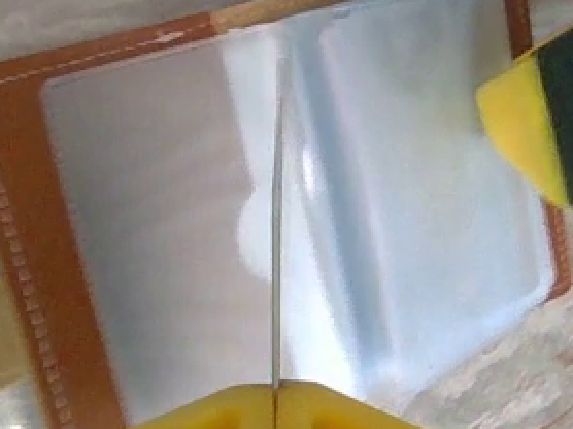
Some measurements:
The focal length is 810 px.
### Of the spot at pixel (423, 29) and the spot at pixel (141, 281), which has the smaller depth?
the spot at pixel (141, 281)

### Of the spot at pixel (25, 85) and the spot at pixel (310, 3), which has the smaller depth?
the spot at pixel (25, 85)

### Of the spot at pixel (25, 331) and the spot at pixel (277, 180), which has the smaller depth?
the spot at pixel (25, 331)

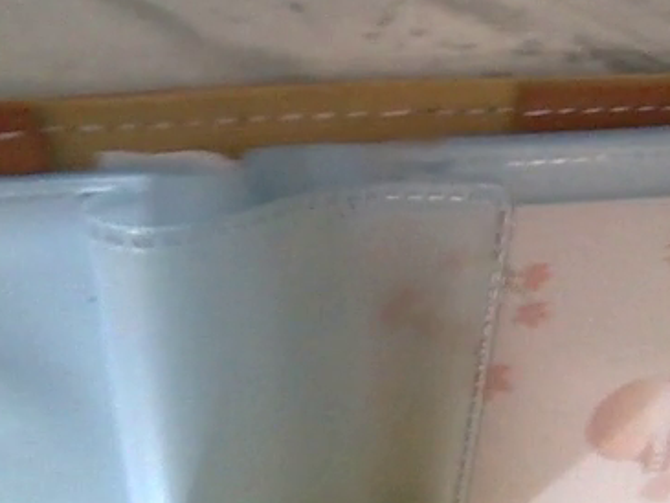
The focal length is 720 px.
### Of the spot at pixel (201, 340) and the spot at pixel (612, 500), which has the smaller depth?
the spot at pixel (201, 340)

### Of the spot at pixel (118, 133) and the spot at pixel (492, 500), which has the smaller depth?
the spot at pixel (118, 133)

